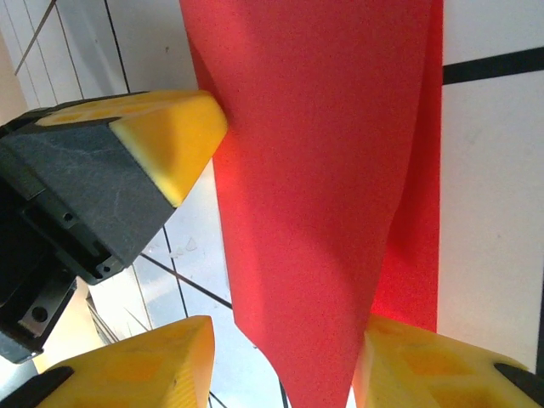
Which horizontal and vertical shift centers the end effector on the red sheet seen at 314,81? No need to be exact.
Answer: 10 mm to the right, 62 mm up
By how much should the gripper move forward to bring its tips level with the red sheet seen at 314,81? No need to be exact.
Answer: approximately 32 mm
